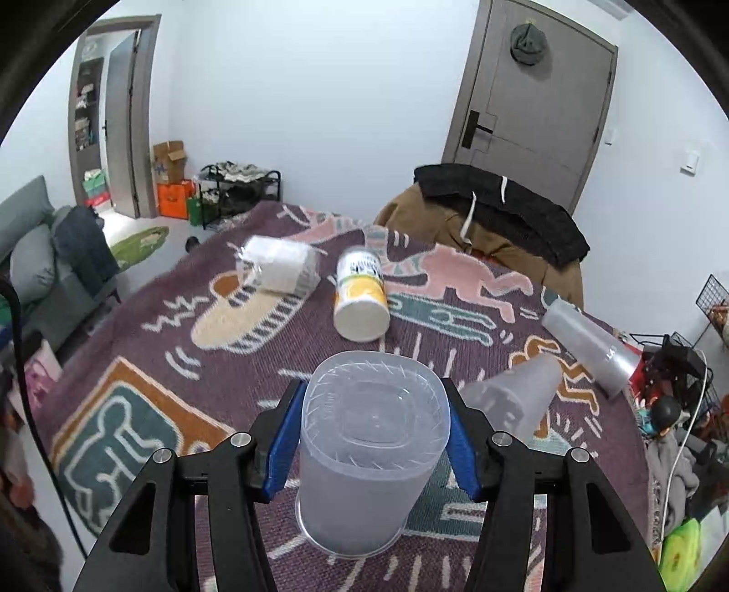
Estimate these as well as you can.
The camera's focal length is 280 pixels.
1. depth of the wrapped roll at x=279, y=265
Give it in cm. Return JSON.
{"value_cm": 34.1}
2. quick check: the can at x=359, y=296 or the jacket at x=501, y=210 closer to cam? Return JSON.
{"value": "can"}
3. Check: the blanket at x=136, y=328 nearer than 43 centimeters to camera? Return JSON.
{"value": true}
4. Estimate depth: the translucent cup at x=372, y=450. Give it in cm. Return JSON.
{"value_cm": 8.2}
